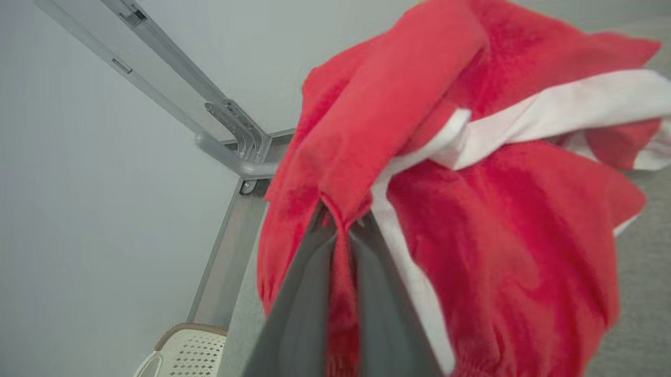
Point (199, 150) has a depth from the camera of 0.637 m.
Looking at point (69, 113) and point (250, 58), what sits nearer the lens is point (69, 113).
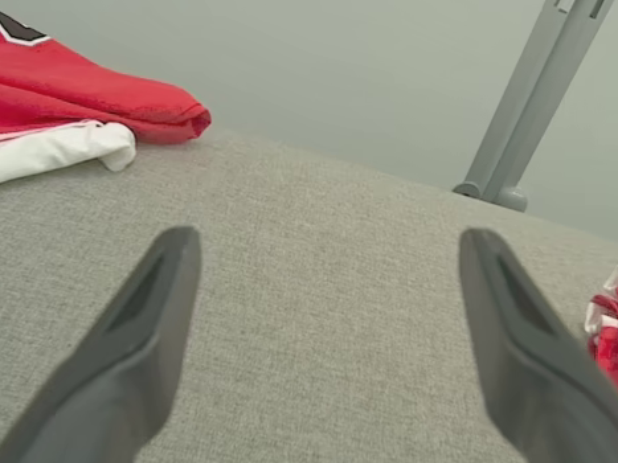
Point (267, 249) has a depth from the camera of 0.332 m.
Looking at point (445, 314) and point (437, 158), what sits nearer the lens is point (445, 314).
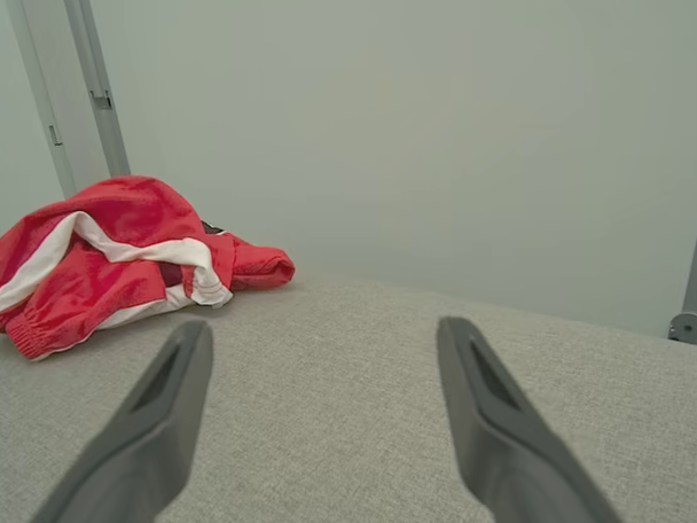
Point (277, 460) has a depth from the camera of 0.298 m.
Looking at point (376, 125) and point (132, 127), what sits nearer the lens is point (376, 125).
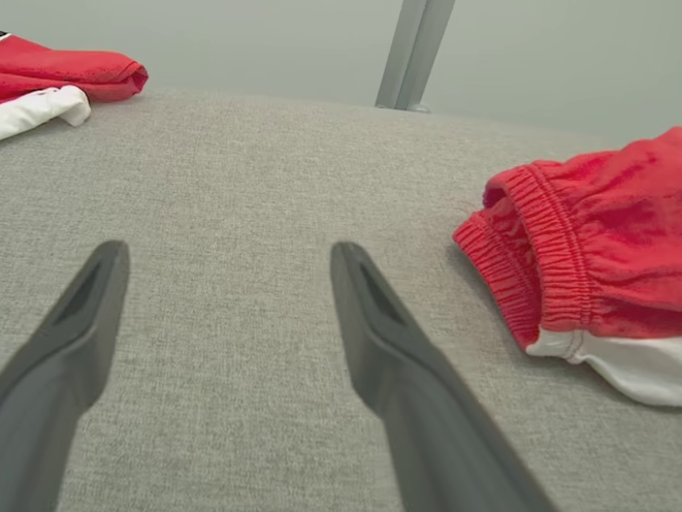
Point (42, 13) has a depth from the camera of 0.601 m.
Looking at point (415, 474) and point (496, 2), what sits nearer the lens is point (415, 474).
